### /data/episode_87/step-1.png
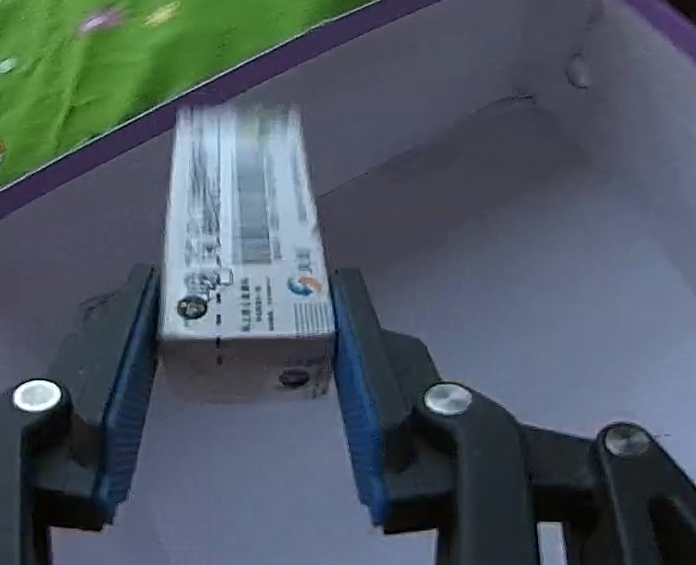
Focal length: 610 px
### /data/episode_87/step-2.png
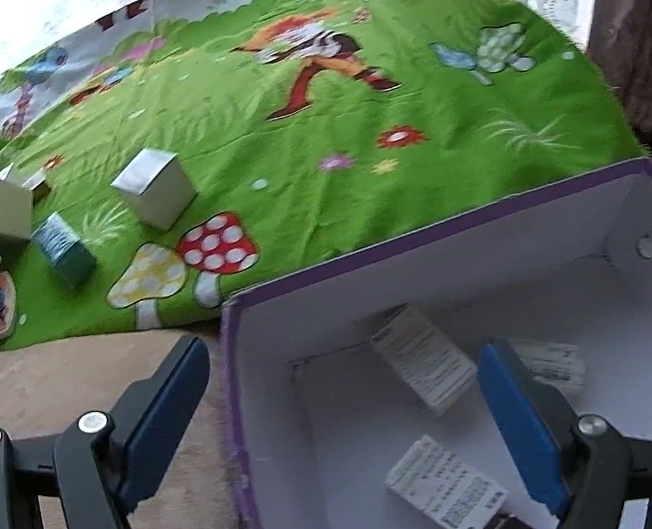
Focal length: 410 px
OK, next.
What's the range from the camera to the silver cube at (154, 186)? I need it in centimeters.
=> 25 cm
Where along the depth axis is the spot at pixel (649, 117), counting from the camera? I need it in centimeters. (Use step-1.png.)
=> 26 cm
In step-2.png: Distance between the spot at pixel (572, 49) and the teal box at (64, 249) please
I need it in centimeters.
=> 43 cm
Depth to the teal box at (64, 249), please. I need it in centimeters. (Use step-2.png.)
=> 25 cm
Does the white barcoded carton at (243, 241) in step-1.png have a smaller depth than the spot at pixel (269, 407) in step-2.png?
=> yep
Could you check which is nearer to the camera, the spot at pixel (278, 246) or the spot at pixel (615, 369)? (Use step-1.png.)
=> the spot at pixel (278, 246)
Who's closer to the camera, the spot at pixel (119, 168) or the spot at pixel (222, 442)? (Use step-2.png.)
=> the spot at pixel (222, 442)
